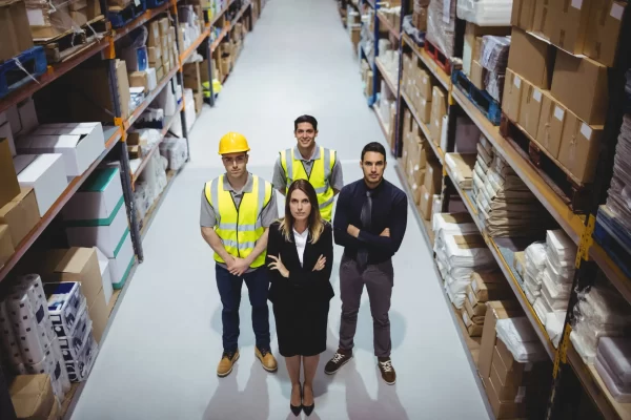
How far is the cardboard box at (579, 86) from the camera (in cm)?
228.7
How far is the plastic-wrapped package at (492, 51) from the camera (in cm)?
339.5
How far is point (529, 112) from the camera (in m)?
2.838
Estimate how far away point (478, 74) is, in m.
3.711
